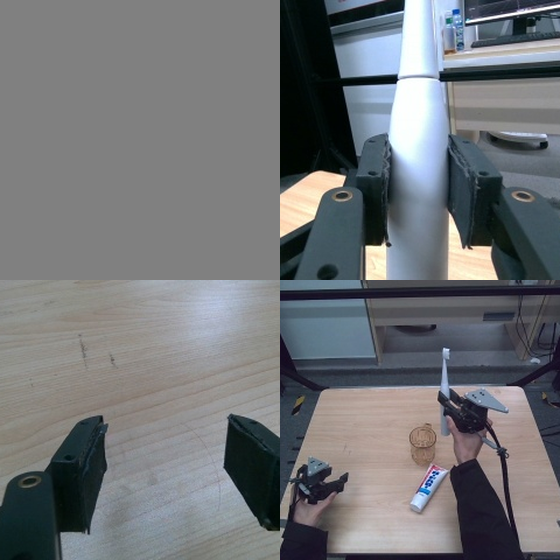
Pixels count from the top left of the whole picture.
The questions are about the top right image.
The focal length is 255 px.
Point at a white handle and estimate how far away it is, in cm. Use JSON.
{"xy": [417, 175], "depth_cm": 9.3}
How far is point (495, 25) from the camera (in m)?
1.83
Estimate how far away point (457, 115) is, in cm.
143.1
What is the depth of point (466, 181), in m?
0.08
